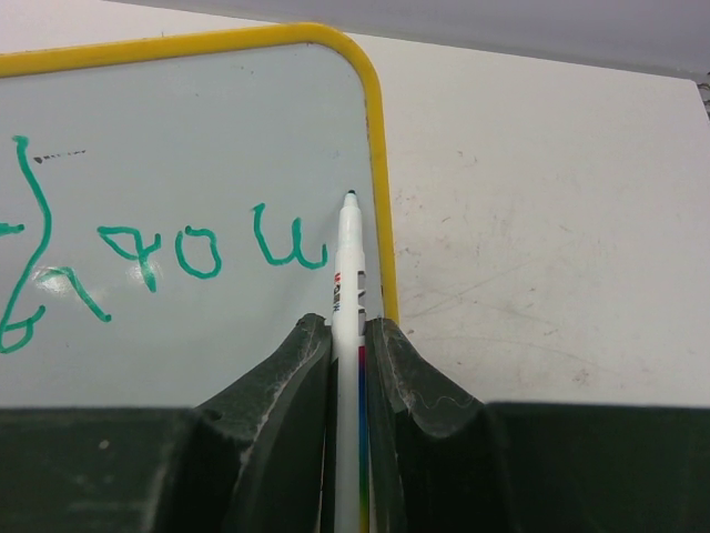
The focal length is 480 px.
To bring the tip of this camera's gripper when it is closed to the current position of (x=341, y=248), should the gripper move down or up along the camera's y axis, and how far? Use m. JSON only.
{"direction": "up", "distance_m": 0.024}

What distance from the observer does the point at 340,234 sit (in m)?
0.16

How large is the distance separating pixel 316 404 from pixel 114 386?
12.2cm

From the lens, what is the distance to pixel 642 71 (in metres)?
0.57

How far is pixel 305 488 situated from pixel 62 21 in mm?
645

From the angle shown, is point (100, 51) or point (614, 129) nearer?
point (100, 51)

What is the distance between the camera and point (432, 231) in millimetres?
412

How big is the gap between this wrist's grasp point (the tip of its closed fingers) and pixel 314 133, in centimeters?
6.5

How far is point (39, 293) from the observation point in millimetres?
162

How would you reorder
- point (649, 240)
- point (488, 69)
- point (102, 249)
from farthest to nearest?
point (488, 69)
point (649, 240)
point (102, 249)

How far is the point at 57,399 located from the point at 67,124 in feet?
0.33

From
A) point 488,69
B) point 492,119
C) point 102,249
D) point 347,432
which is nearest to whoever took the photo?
point 347,432

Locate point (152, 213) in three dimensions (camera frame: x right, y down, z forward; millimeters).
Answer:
(-68, -18, 161)

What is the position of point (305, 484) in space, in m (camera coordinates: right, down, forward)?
(-0.008, 0.036, 0.078)

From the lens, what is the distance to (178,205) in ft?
0.53

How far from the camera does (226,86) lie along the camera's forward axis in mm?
151

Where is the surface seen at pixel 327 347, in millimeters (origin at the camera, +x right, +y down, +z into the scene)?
(-6, 19, 116)

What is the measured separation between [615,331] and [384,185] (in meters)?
0.29

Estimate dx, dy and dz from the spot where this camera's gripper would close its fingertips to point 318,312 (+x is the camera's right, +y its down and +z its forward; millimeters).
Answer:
(-12, 0, 39)

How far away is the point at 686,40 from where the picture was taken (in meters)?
0.54

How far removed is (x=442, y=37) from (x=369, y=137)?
1.585 feet

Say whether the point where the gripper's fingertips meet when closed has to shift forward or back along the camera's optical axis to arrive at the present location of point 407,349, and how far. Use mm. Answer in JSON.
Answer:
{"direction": "back", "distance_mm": 40}

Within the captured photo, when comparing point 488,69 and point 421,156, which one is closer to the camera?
point 421,156

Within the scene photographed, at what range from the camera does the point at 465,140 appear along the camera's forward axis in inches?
18.49

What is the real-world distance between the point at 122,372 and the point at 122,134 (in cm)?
8.7

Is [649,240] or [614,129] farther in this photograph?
[614,129]

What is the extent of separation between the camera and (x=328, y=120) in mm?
162
